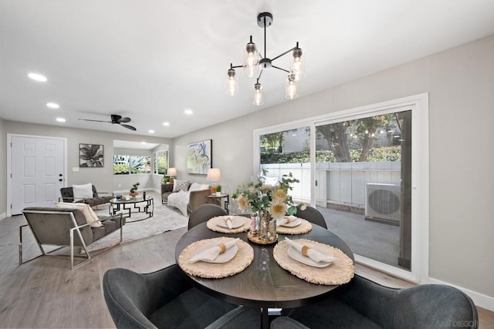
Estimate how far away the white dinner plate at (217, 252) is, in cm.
111.6
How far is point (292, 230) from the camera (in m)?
1.553
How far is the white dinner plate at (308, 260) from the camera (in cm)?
106.8
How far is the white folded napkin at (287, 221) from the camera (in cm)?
170.5
